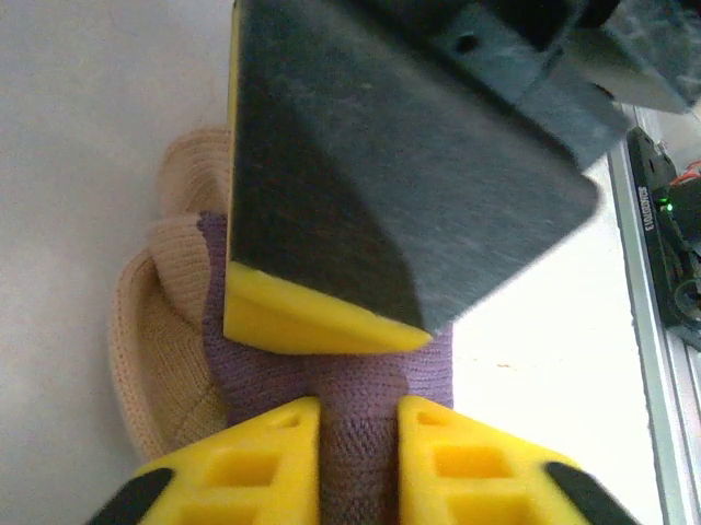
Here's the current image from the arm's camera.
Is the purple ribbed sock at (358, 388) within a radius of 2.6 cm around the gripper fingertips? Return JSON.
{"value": true}

